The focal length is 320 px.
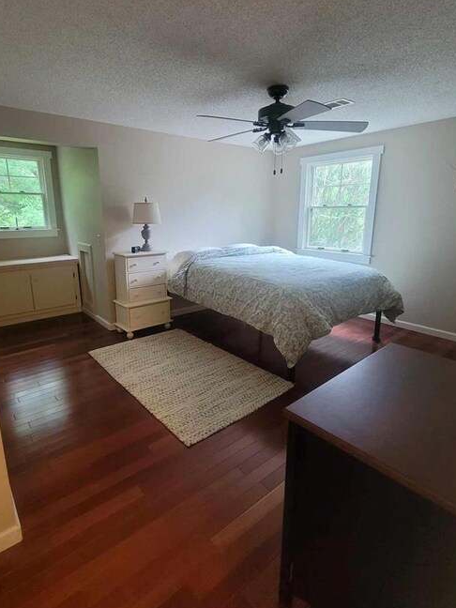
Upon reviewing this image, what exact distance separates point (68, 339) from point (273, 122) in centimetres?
307

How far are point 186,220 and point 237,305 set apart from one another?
6.01 feet

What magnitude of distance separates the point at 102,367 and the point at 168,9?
2.68 m

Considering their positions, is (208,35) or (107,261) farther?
(107,261)

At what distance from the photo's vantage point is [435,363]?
136cm

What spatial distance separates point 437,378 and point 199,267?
2747 millimetres

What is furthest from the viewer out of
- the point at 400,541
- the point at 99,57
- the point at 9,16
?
the point at 99,57

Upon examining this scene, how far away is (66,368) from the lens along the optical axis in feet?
9.79

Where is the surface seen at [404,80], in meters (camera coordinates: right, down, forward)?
(1.32, -1.69, 2.40)

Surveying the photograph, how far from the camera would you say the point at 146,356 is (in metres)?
3.22

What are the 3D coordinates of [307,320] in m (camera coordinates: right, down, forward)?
(0.62, 0.12, 2.61)

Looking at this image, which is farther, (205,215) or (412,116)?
(205,215)

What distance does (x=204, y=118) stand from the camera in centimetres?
331

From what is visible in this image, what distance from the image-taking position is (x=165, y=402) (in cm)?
248

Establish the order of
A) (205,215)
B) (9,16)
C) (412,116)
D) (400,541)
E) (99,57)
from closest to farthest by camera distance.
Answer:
(400,541) < (9,16) < (99,57) < (412,116) < (205,215)

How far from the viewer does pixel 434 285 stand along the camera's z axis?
12.5ft

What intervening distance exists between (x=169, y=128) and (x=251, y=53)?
1940mm

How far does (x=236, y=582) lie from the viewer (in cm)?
135

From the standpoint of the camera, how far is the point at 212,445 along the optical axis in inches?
82.0

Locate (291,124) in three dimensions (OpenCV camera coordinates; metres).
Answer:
(0.50, -1.45, 2.54)

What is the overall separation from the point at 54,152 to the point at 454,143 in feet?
15.9

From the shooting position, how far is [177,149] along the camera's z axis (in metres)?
4.02

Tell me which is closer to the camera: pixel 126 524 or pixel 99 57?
pixel 126 524
